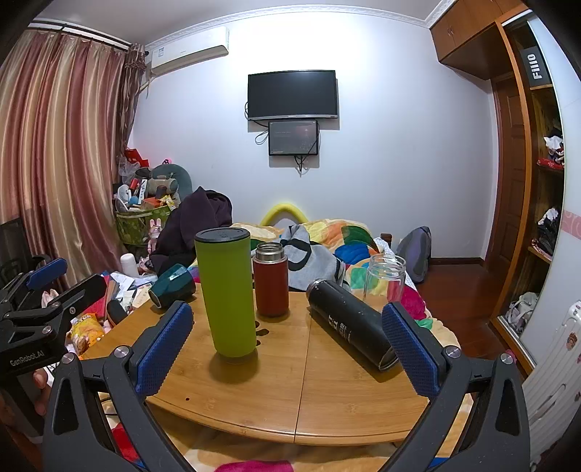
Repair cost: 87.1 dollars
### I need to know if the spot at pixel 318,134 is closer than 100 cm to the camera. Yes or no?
No.

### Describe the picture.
A robot gripper with blue pads faces a wooden table holding a tall green flask, a red flask, a dark green cup, a glass jar and a black bottle lying on its side, in a room with curtains and wall-mounted screens.

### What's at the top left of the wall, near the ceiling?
A white air conditioner.

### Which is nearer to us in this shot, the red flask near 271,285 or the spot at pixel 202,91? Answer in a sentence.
Between the red flask near 271,285 and the spot at pixel 202,91, the one closer to the camera is the red flask near 271,285.

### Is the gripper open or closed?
It's open.

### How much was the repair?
The repair cost 87.1 dollars.

